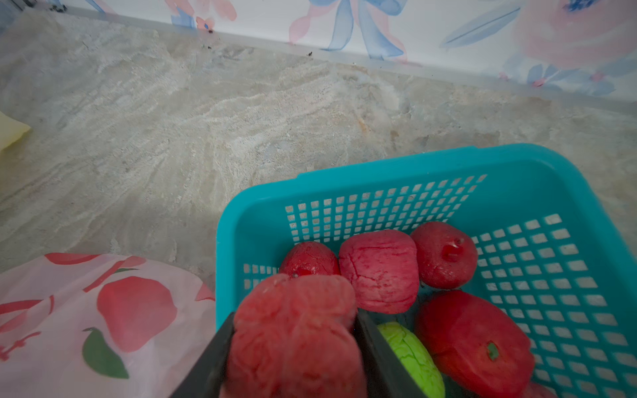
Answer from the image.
**In terms of distance to the camera, which is greater: the teal basket at column 379, row 168 or the point at column 488, row 17?**
The point at column 488, row 17

**How much distance lies between the point at column 231, row 272 and the teal basket at column 379, row 168, point to point? A rough figure will do. Say it as you would aloud.**
Thirteen centimetres

**I'm checking: the point at column 417, row 269 further than 31 centimetres from the camera? Reply YES or NO.**
NO

